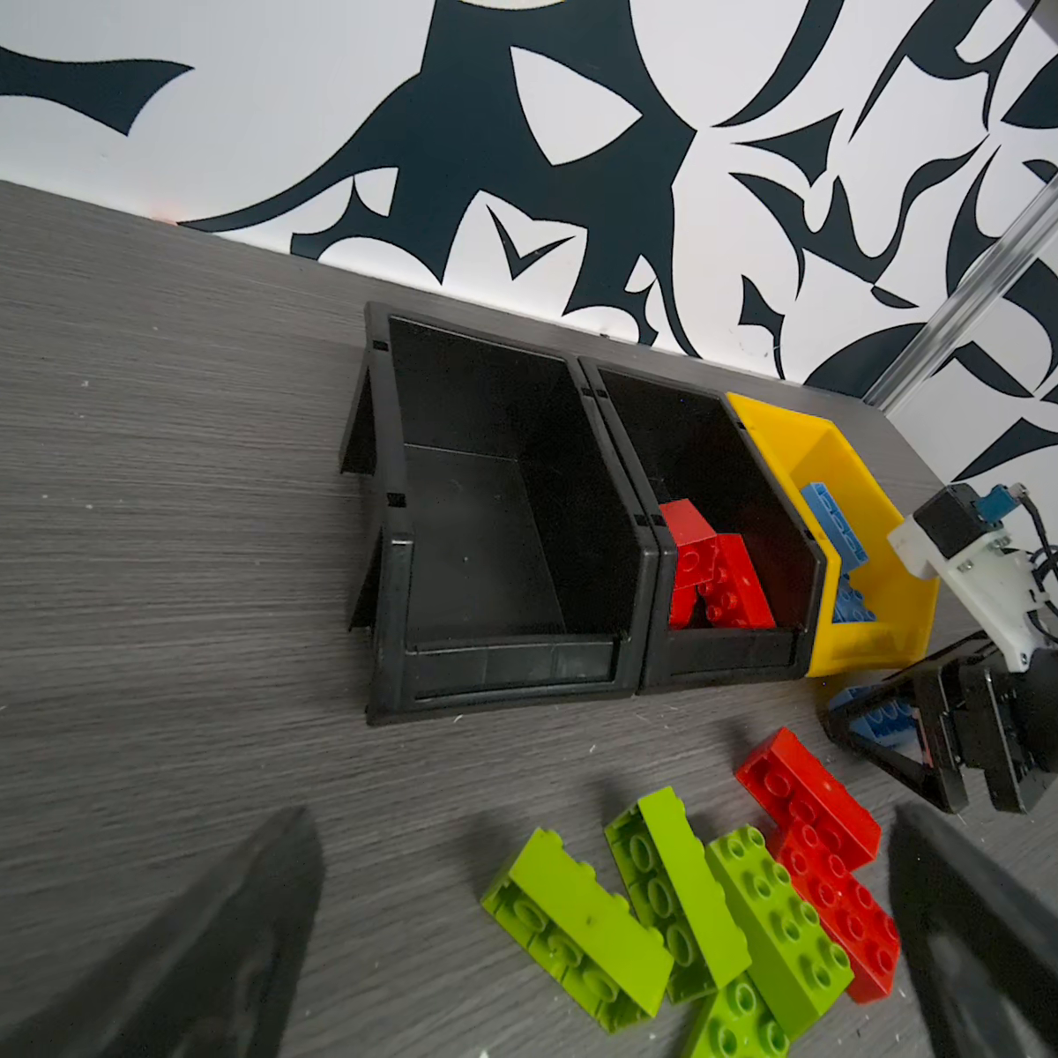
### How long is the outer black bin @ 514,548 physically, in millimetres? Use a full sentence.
The true length of the outer black bin @ 514,548, not its pixel size, is 182 millimetres.

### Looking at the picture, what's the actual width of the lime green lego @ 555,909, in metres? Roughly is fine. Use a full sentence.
The true width of the lime green lego @ 555,909 is 0.04 metres.

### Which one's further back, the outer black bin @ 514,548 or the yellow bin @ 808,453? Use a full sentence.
Looking at the outer black bin @ 514,548 and the yellow bin @ 808,453, the one further back is the yellow bin.

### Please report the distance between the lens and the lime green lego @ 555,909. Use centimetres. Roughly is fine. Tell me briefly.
The depth of the lime green lego @ 555,909 is 20 centimetres.

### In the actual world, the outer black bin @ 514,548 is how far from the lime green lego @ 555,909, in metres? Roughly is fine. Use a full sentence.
The distance of the outer black bin @ 514,548 from the lime green lego @ 555,909 is about 0.18 metres.

